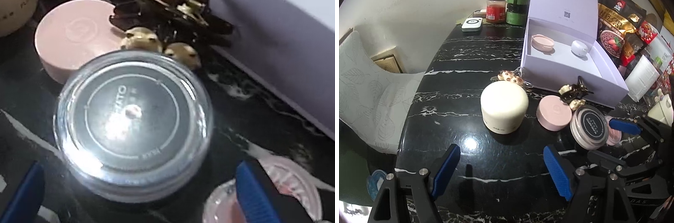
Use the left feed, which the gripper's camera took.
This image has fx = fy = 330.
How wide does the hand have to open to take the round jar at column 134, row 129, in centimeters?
6.5 centimeters
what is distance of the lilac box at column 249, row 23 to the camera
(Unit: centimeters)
15.4 centimeters
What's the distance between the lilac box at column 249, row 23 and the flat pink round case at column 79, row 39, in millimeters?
86 millimeters
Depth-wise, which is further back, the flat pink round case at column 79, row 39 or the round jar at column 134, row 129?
the flat pink round case
